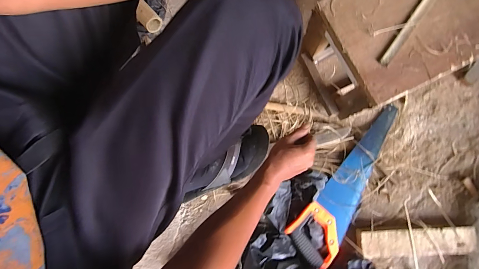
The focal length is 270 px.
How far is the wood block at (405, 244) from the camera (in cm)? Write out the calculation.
Edges: (357, 244), (476, 241)
Real span ≈ 27.7 cm
Apparent span = √((476 - 357)² + (244 - 241)²) = 119 px
Depth = focal length × real span / apparent span = 270 × 27.7 / 119 = 62.8 cm
